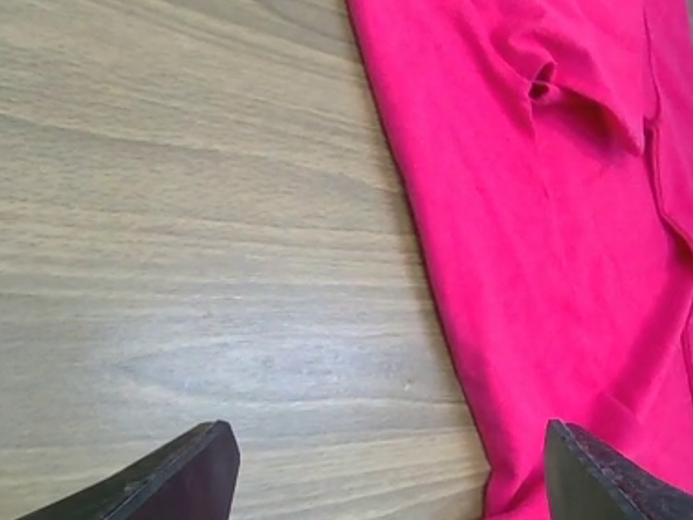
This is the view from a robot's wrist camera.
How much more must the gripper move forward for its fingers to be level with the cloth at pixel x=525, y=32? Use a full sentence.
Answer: To be level with the cloth at pixel x=525, y=32, the gripper must still advance 257 mm.
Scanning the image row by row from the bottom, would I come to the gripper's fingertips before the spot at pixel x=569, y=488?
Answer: No.
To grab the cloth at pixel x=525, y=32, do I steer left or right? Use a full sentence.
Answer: In this image, the cloth at pixel x=525, y=32 sits on the gripper's right.
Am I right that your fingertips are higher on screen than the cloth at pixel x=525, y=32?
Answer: No.
